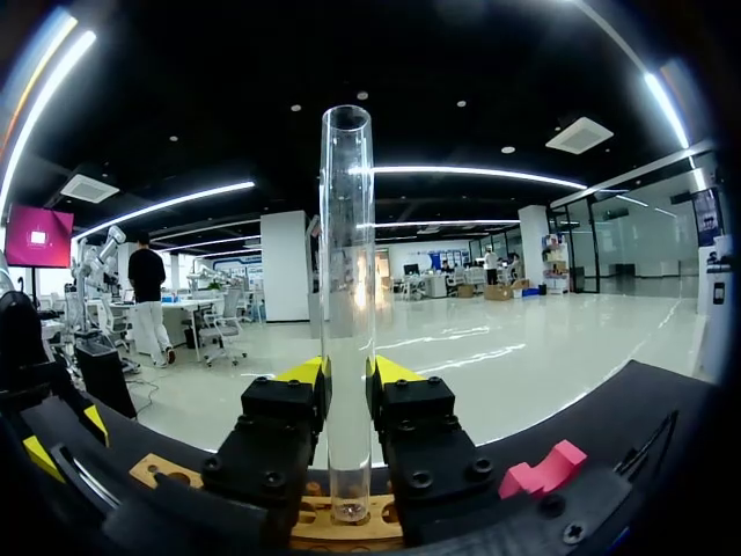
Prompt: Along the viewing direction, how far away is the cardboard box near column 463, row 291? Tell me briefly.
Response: Approximately 562.3 cm.

